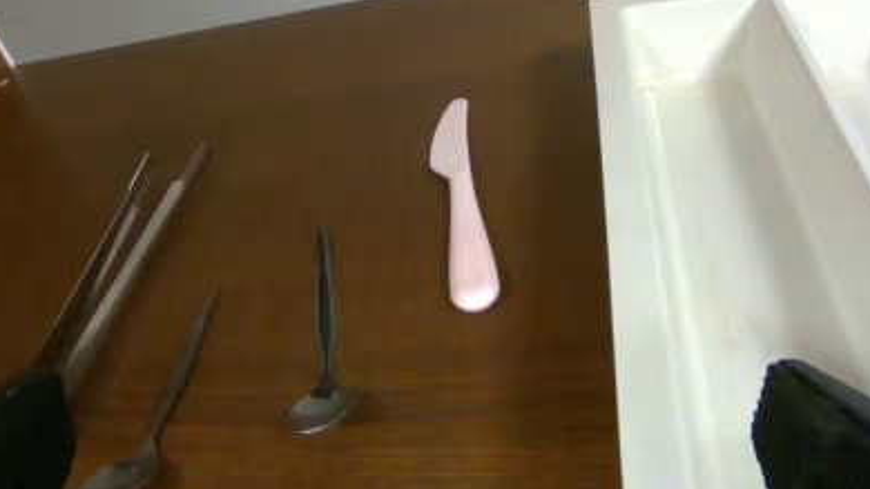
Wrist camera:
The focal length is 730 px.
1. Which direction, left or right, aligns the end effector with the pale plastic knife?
Right
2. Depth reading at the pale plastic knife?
0.318 meters
